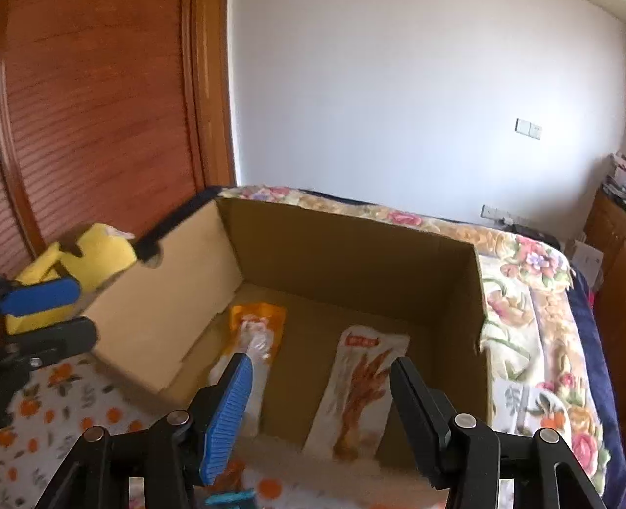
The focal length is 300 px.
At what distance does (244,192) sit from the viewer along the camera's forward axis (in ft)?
4.02

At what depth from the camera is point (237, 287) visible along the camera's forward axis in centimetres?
39.7

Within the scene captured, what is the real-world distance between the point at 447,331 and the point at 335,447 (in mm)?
157

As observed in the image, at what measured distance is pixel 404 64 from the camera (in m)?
1.42

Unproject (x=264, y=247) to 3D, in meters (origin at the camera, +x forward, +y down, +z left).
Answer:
(0.368, -0.009, 0.060)

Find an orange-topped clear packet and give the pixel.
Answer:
(250, 344)

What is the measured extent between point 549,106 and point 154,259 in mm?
1954

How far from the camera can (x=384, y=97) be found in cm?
157.4

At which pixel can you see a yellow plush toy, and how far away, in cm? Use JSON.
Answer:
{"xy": [83, 261], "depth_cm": 50.8}

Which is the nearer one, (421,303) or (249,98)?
(421,303)

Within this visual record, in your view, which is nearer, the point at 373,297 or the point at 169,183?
the point at 373,297

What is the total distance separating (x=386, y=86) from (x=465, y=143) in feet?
1.85

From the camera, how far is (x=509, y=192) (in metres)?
1.56

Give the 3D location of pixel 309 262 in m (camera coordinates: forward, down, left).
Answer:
(0.357, 0.010, 0.004)

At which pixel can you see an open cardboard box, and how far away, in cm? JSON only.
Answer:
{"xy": [357, 251], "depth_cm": 32.5}

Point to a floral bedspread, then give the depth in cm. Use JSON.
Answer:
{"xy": [539, 310], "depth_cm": 70.6}

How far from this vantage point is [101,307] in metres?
0.21

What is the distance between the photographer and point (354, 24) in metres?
1.37

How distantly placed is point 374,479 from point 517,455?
9.0 cm

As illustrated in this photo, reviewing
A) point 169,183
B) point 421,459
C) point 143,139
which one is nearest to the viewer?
point 421,459

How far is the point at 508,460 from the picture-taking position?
5.5cm
